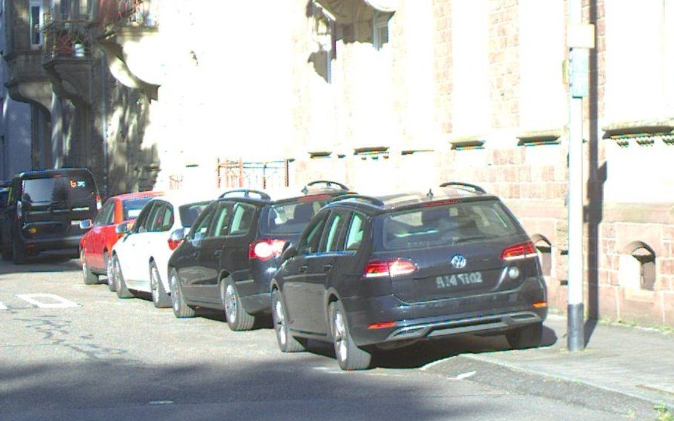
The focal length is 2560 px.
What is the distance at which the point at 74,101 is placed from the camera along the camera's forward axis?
75107mm

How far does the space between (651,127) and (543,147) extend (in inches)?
174

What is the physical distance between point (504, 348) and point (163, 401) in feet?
13.8

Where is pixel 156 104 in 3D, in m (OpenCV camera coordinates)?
(-4.16, -2.43, 58.69)

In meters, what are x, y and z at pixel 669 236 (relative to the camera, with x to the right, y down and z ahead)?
(3.05, 0.23, 23.73)

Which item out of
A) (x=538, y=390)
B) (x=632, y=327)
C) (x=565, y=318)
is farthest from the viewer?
(x=565, y=318)

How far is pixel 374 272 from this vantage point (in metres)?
21.3

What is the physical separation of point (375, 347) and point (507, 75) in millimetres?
10104

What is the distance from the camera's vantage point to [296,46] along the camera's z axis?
160ft

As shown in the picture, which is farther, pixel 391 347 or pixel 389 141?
pixel 389 141

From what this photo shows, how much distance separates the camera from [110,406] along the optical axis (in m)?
18.0

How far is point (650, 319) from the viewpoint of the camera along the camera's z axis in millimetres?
24266

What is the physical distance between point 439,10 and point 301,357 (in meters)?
10.4

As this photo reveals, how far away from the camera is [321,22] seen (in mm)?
40359

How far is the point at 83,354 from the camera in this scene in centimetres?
2365

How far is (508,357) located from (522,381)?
1269 millimetres

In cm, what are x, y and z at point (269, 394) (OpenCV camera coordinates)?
(-50, 135, 1886)

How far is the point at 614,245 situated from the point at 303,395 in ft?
23.2

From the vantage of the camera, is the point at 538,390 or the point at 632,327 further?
the point at 632,327

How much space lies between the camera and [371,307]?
21380 mm

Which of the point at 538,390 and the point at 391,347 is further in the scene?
the point at 391,347

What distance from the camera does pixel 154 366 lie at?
21.9 m

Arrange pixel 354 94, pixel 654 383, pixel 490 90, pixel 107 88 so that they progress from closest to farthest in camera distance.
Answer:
1. pixel 654 383
2. pixel 490 90
3. pixel 354 94
4. pixel 107 88
